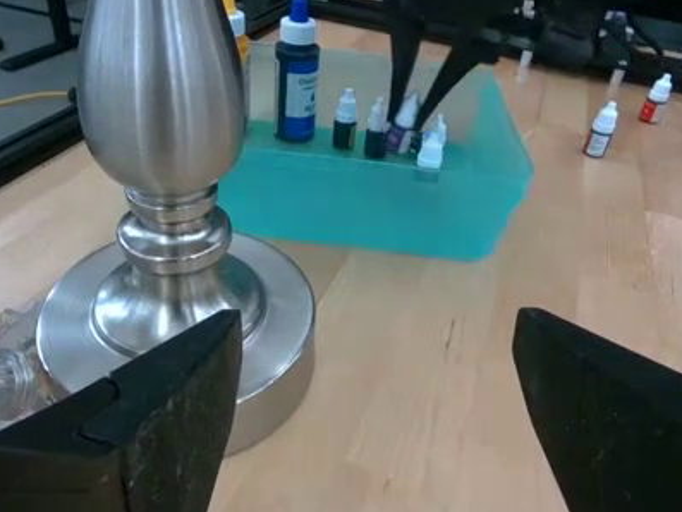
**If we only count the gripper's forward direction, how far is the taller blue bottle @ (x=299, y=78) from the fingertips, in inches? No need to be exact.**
Approx. 14 in.

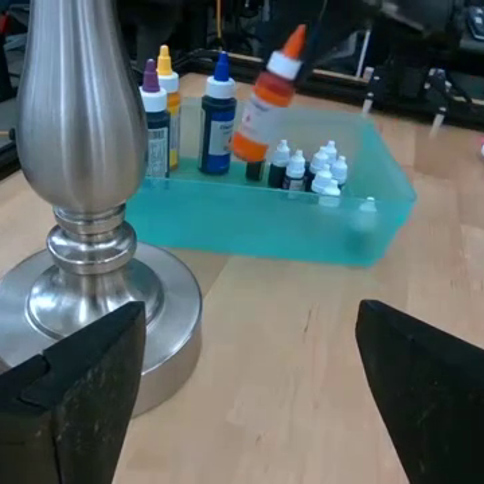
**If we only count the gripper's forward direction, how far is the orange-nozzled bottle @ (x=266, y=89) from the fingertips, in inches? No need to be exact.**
Approx. 7 in.

